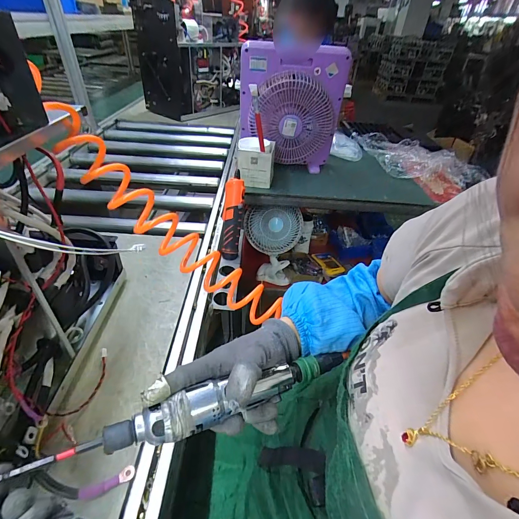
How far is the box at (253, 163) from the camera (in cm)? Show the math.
Opposite edges: (255, 137), (255, 187)
True size parallel to the image plane ~ 15.8 cm
Size in the image = 187 - 137 = 50 px
Focal length ~ 300 px
Depth = focal length * true size / size in the image = 300 * 15.8 / 50 = 94.8 cm
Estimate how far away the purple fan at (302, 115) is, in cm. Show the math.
Opposite edges: (309, 49), (309, 172)
True size parallel to the image plane ~ 39.2 cm
Size in the image = 172 - 49 = 123 px
Depth = focal length * true size / size in the image = 300 * 39.2 / 123 = 95.6 cm
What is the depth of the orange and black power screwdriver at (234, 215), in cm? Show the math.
Opposite edges: (236, 170), (229, 260)
True size parallel to the image plane ~ 22.3 cm
Size in the image = sqrt((236 - 229)**2 + (260 - 170)**2) = 90 px
Depth = focal length * true size / size in the image = 300 * 22.3 / 90 = 74.3 cm
